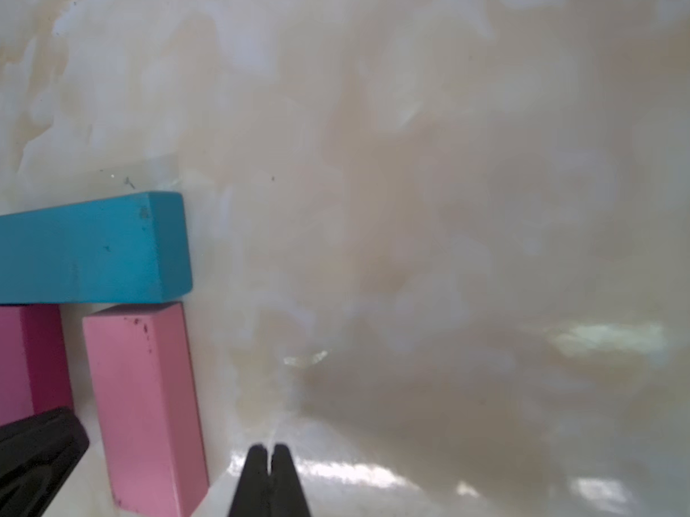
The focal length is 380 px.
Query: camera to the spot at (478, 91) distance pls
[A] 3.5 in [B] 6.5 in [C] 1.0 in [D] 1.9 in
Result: [A] 3.5 in
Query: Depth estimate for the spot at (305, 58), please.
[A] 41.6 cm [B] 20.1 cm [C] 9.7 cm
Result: [C] 9.7 cm
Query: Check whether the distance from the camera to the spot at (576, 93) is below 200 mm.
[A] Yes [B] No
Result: [A] Yes
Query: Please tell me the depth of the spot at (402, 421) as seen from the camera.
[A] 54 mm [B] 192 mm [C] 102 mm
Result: [C] 102 mm
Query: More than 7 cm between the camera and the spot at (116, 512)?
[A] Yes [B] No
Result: [A] Yes
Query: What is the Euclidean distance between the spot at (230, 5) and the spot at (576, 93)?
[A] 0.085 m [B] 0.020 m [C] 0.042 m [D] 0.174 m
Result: [A] 0.085 m
